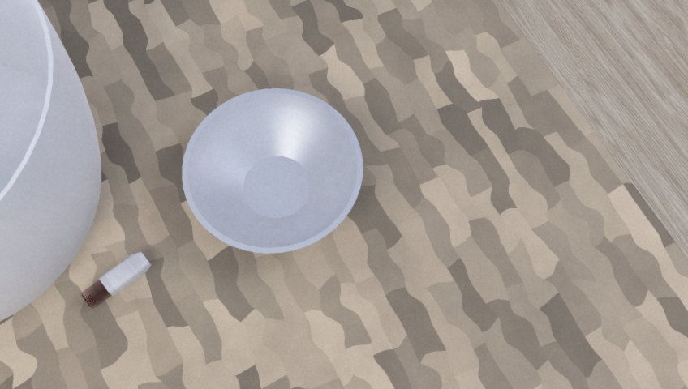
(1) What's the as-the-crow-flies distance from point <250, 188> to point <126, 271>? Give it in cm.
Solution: 10
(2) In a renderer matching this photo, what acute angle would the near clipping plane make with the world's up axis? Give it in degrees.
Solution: 68
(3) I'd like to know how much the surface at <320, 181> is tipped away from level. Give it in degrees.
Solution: 42
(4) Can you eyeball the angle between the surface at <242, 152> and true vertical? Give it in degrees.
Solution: 48
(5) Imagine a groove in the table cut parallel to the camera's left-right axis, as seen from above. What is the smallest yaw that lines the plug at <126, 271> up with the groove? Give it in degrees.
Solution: 39
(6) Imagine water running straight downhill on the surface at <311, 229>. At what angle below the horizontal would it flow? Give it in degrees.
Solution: 48
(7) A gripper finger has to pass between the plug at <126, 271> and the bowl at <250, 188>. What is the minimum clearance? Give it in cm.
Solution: 5
